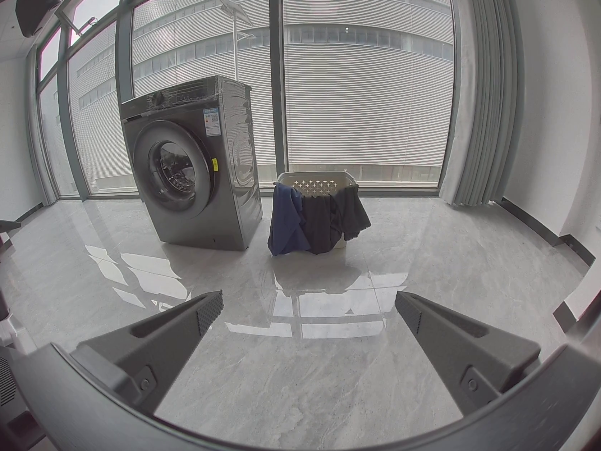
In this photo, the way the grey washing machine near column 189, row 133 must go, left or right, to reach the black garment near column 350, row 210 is right.
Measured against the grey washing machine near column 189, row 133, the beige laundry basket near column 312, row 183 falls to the right in the image.
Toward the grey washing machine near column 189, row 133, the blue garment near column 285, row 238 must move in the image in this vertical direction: up.
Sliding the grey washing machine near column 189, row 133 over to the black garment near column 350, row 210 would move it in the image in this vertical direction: down.
